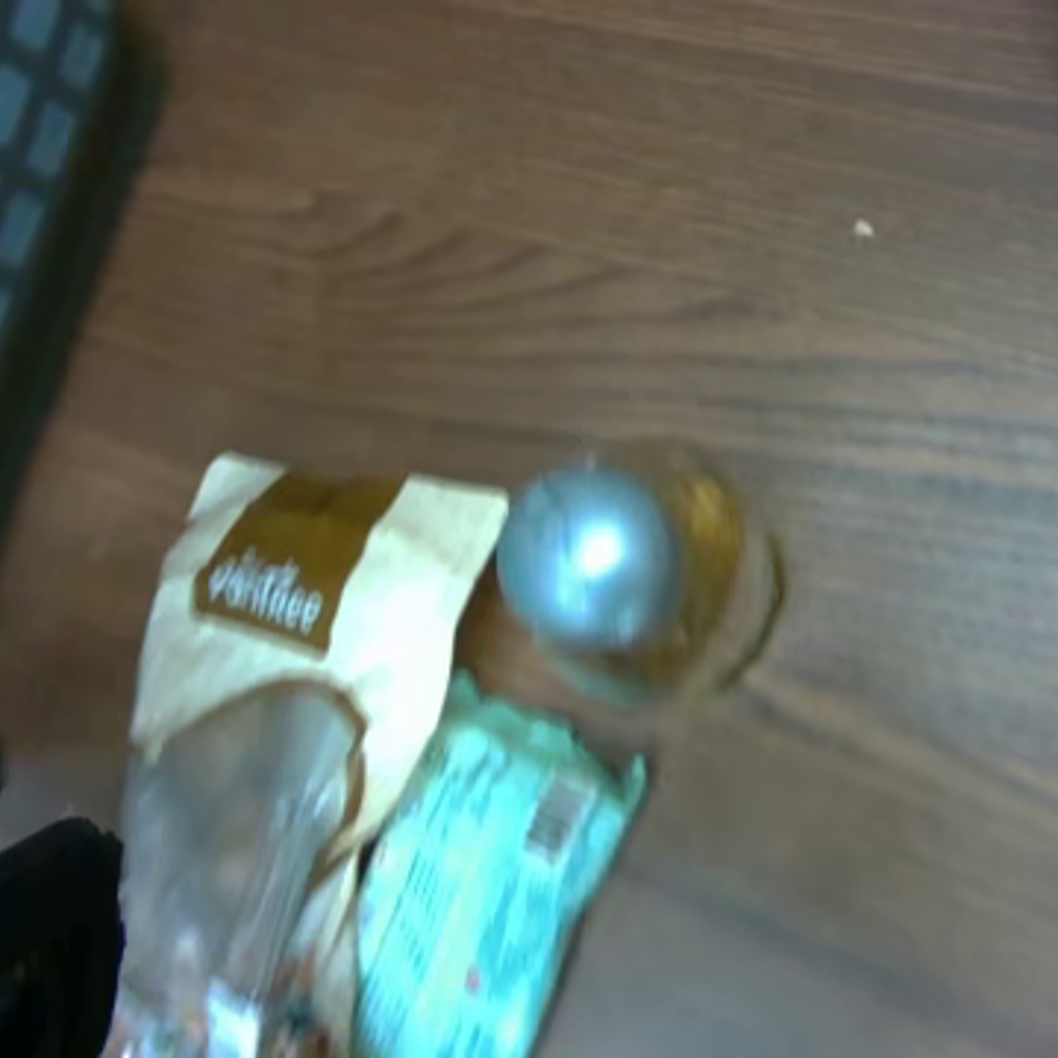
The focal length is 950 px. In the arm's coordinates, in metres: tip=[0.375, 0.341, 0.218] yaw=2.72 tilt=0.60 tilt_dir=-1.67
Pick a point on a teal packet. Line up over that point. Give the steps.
Teal packet: pixel (504, 833)
Spot straight below the gripper: (771, 724)
Error right in the image ≈ -0.083 m
Error up in the image ≈ -0.034 m
Image right, in the arm's axes = (cos(yaw), sin(yaw)) = (cos(2.72), sin(2.72)) = (-0.912, 0.409)
Image up, in the arm's axes = (-sin(yaw), cos(yaw)) = (-0.409, -0.912)
Move = error right × image right + error up × image up = -0.083 × (-0.912, 0.409) + (-0.034) × (-0.409, -0.912) = (0.090, -0.003) m
Target = tip + move = (0.375, 0.341) + (0.090, -0.003) = (0.465, 0.338) m
Length of the move = √(0.090² + (-0.003)²) = 0.090 m
Lined up before moving (within 0.02 m)? 0.090 ≥ 0.02, so no
